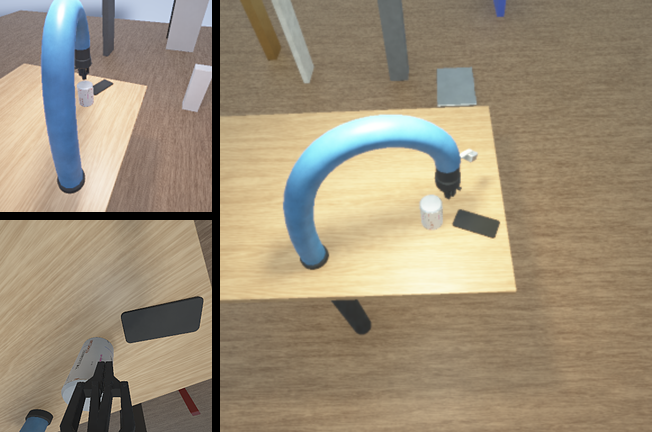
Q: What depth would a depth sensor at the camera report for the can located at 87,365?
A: around 15.4 cm
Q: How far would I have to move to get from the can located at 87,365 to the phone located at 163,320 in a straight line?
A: around 16.1 cm
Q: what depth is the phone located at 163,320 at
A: around 18.8 cm
